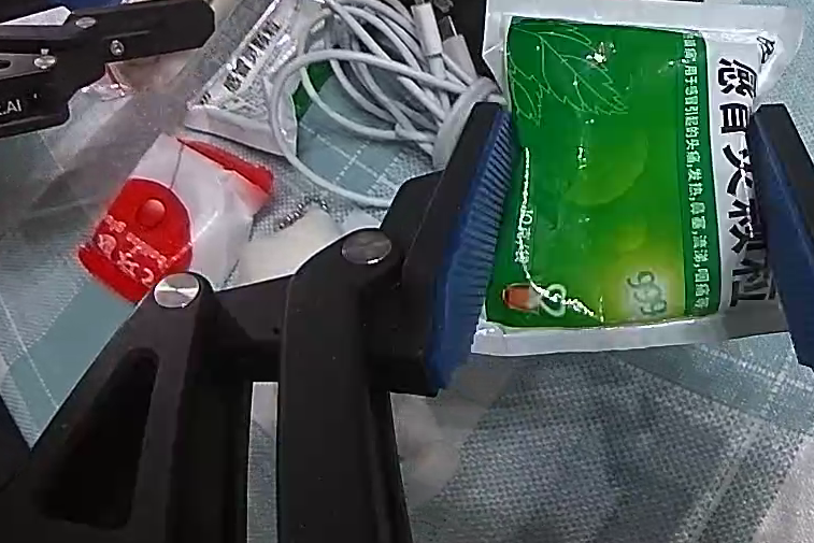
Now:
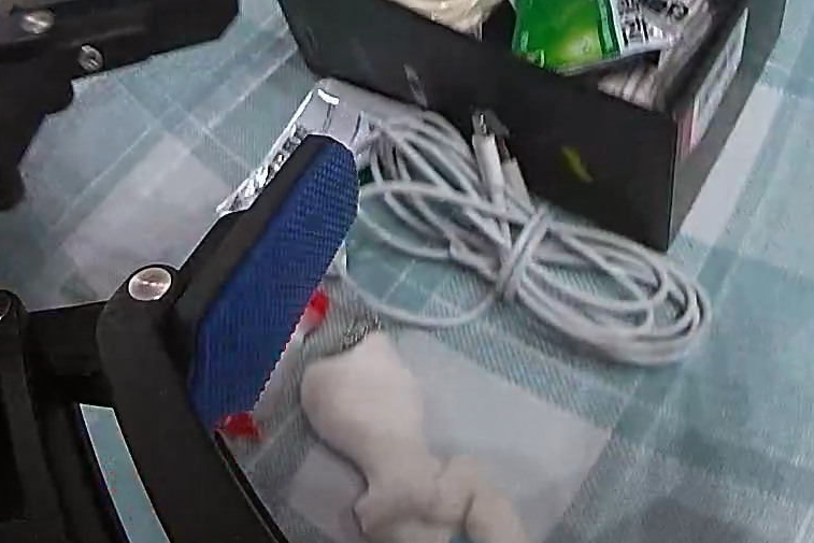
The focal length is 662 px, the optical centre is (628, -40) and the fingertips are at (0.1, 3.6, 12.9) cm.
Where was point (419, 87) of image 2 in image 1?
out of view
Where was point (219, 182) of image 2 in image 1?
[196, 81]
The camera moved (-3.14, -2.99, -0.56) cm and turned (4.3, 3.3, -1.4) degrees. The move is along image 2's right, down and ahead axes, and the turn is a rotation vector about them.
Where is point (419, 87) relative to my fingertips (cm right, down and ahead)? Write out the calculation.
Match in image 1: out of view, so can't triangulate
Depth by eye ≈ 23.3 cm
Right of the camera ≈ -7.7 cm
Down from the camera ≈ 4.7 cm
From the fingertips = (right, down, depth) - fingertips = (-7.7, 4.7, 23.3) - (0.1, 3.6, 12.9) = (-7.8, 1.1, 10.4) cm
Between the fingers? no
